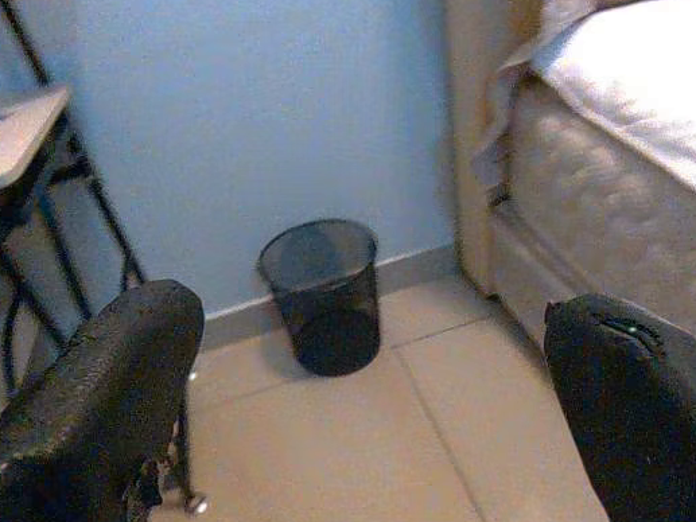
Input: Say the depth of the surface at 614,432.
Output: 0.08 metres
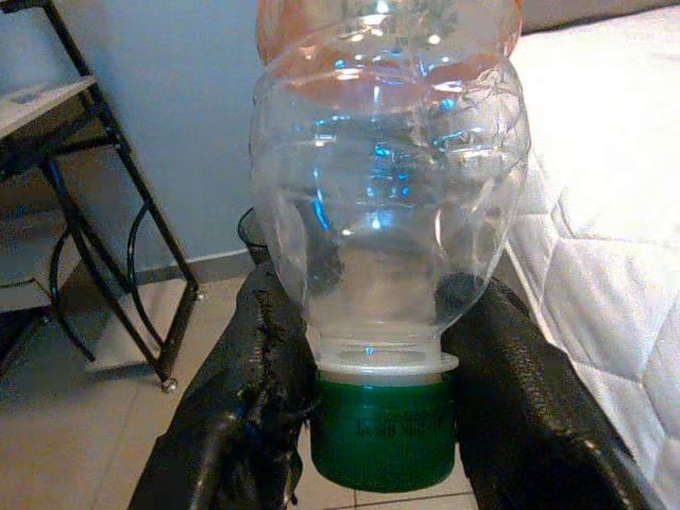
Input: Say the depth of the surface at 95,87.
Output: 0.97 metres
